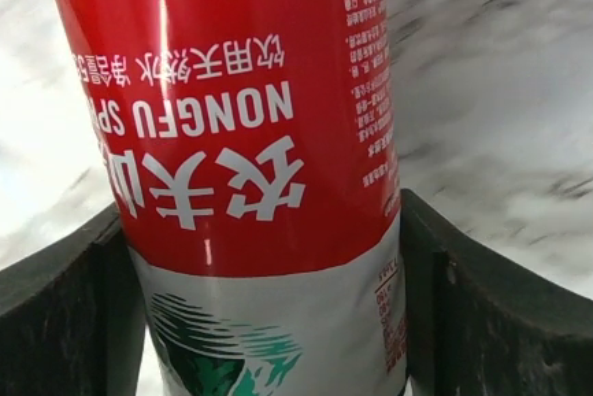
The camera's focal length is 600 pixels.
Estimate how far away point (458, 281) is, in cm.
8.6
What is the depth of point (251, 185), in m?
0.094
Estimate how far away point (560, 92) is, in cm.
16.5
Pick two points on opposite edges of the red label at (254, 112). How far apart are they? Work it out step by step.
Real size ≈ 5.2 cm
Opposite edges: (98, 135), (390, 93)
Apparent size = √((390 - 98)² + (135 - 93)²) = 295 px
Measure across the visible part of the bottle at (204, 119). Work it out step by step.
Real size ≈ 5.2 cm
Opposite edges: (94, 127), (391, 107)
Apparent size = √((391 - 94)² + (127 - 107)²) = 298 px
